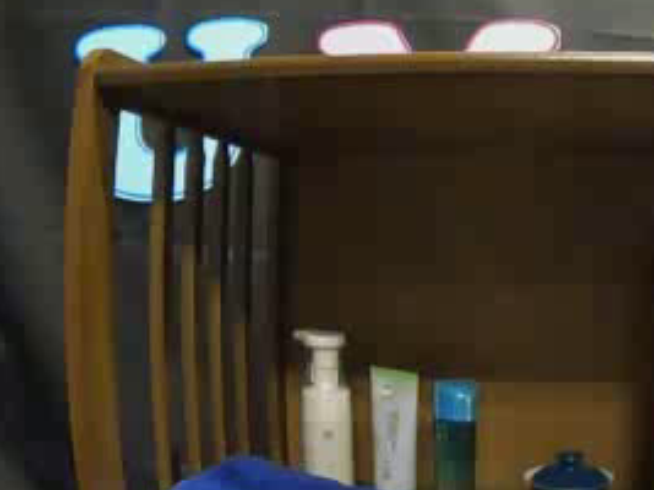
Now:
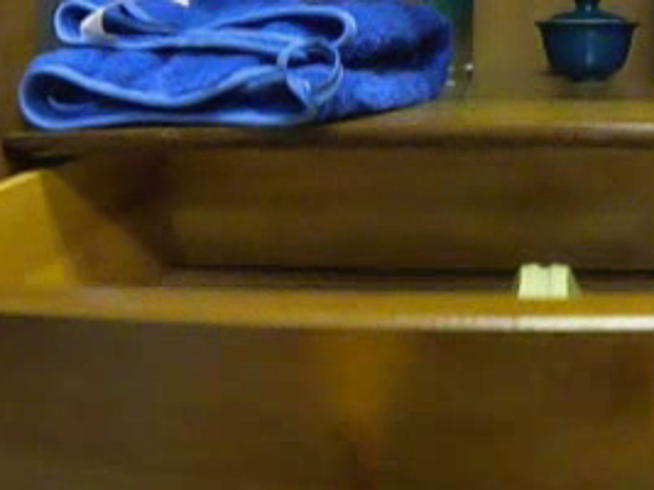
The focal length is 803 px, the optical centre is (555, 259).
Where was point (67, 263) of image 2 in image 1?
out of view
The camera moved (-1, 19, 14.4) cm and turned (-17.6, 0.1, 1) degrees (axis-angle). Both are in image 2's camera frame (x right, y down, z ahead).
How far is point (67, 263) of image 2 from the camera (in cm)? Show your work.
Match in image 1: out of view, so can't triangulate
Depth by eye ~ 34.9 cm
